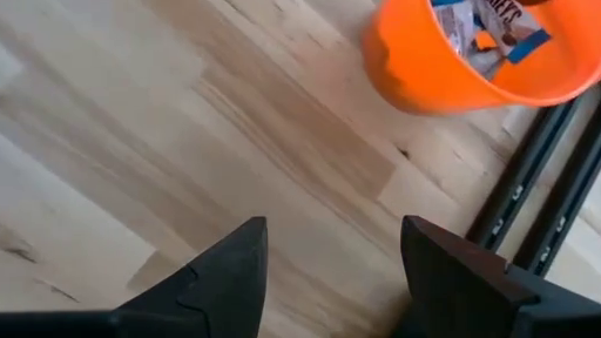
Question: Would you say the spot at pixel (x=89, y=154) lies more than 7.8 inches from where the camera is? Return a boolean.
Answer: true

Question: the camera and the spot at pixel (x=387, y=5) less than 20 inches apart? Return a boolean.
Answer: true

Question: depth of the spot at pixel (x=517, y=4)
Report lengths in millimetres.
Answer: 284 millimetres

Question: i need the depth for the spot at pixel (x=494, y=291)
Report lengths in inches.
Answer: 2.5 inches

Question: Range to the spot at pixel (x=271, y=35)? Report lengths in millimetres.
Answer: 304 millimetres

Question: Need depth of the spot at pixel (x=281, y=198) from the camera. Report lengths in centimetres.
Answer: 29.6 centimetres

